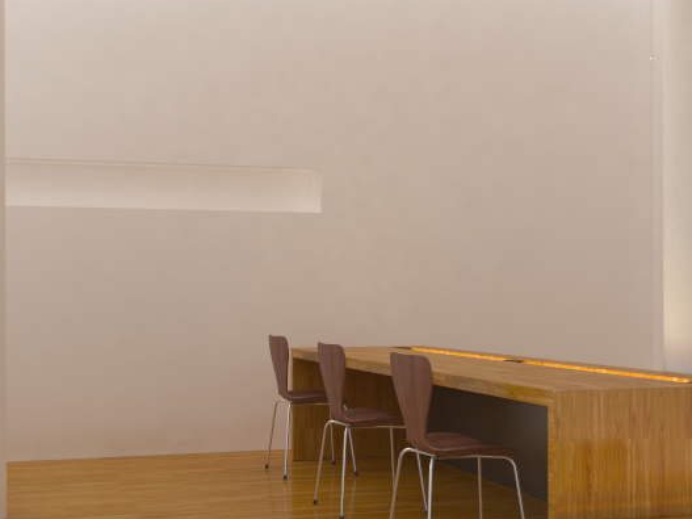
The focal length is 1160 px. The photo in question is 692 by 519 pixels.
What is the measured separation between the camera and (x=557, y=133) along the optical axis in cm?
733

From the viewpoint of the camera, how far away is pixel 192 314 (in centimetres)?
665

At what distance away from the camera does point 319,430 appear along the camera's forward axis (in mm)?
6302

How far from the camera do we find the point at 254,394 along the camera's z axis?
6.73m

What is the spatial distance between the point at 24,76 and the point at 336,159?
1.80 m

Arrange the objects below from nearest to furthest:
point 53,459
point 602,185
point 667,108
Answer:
point 667,108 → point 53,459 → point 602,185

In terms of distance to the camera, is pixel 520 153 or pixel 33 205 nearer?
pixel 33 205

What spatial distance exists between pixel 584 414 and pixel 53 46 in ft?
13.9

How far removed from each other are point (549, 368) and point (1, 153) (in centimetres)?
231

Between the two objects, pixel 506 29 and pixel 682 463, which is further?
pixel 506 29

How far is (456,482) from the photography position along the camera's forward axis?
547cm

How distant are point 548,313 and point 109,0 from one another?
126 inches

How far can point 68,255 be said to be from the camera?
21.2 ft

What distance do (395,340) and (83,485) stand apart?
2211 mm

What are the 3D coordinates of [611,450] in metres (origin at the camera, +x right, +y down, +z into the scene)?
(0.76, 0.55, 3.31)

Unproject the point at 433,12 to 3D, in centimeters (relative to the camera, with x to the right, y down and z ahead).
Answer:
(54, -150, 713)

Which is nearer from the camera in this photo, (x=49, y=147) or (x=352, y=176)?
(x=49, y=147)

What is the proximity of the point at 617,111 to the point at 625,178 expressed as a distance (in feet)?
1.42

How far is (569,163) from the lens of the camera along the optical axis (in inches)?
289

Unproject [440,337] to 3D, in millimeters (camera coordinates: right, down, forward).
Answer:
(577, 473, 7066)

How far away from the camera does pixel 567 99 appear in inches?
290

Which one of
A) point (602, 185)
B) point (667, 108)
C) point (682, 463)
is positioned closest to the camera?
point (682, 463)

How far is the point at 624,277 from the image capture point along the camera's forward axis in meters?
7.43
